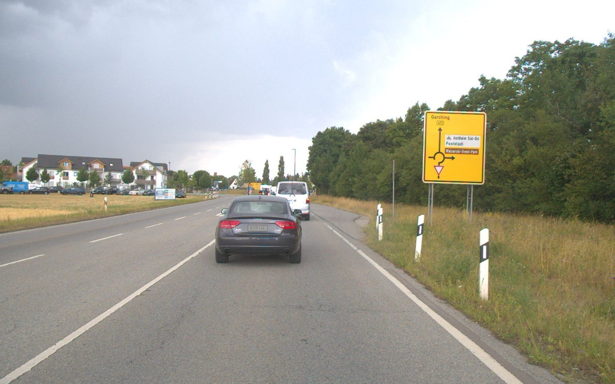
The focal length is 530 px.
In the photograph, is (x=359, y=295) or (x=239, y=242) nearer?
(x=359, y=295)

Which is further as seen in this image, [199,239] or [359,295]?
[199,239]

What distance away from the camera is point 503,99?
50766 mm

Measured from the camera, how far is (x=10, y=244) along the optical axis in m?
15.0

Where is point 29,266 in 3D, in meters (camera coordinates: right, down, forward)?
(-5.57, 1.43, 10.61)

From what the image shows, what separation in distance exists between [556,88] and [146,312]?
97.0 ft

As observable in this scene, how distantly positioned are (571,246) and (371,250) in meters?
4.89

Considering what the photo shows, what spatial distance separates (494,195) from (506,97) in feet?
73.8

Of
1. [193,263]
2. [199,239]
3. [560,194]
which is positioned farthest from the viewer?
[560,194]

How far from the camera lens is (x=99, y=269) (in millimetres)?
10175

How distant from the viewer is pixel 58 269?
405 inches

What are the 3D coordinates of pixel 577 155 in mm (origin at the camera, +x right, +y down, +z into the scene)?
(12553, -1600, 24434)

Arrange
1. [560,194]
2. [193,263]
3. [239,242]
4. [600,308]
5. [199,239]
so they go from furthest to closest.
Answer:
1. [560,194]
2. [199,239]
3. [193,263]
4. [239,242]
5. [600,308]

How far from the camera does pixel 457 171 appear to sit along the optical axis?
73.3 feet

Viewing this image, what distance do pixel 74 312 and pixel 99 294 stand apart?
3.95ft

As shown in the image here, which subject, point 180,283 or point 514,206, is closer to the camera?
point 180,283

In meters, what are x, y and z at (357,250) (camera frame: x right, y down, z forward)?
(1.33, 1.48, 13.94)

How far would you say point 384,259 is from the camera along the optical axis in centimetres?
1215

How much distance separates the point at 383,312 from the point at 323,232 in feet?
43.0

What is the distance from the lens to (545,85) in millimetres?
29871

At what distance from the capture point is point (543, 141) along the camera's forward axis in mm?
26719

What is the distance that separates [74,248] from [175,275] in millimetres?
5573

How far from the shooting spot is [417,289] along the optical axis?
8532mm
